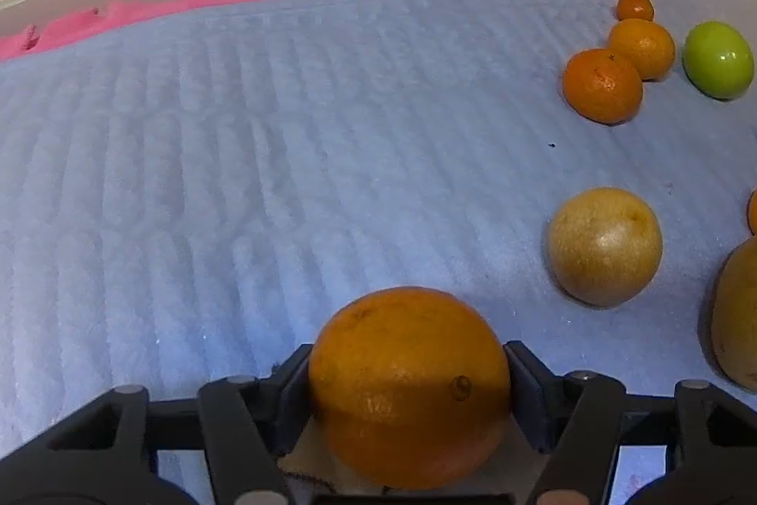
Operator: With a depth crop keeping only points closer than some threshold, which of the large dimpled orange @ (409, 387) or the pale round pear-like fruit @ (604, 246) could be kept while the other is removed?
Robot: The large dimpled orange.
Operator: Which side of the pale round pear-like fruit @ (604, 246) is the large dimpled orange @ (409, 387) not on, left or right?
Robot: Right.
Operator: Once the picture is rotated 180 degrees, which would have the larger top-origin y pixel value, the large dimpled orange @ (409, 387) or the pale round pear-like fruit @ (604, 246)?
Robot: The pale round pear-like fruit.
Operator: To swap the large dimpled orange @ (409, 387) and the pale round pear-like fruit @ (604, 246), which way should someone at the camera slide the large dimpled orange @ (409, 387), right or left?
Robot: Right.
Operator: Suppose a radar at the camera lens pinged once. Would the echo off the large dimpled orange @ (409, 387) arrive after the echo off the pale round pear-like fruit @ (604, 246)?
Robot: No.
